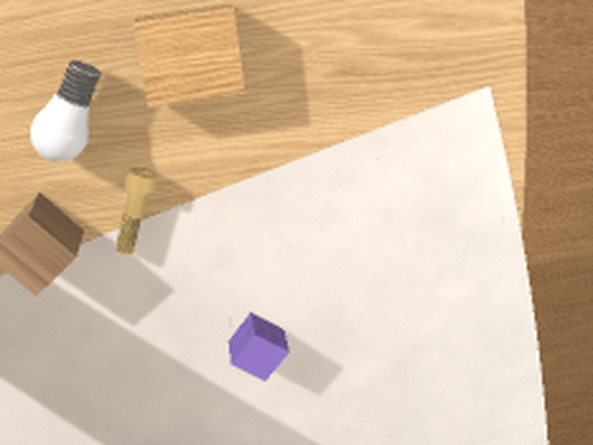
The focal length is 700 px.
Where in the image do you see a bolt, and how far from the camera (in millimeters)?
(133, 207), 337 millimeters

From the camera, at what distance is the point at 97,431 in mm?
407

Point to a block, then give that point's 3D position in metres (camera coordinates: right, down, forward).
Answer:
(189,54), at (-0.047, -0.076, 0.303)

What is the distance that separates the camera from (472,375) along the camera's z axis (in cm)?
43.3

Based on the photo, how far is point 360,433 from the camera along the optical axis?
1.439ft

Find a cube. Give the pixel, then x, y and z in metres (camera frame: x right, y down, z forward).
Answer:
(258, 347), at (-0.020, 0.067, 0.370)

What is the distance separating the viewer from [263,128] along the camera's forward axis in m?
0.346

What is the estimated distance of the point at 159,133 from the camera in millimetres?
338

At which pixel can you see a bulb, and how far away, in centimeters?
[67, 115], 30.2 centimeters

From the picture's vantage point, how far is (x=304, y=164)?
35.6cm
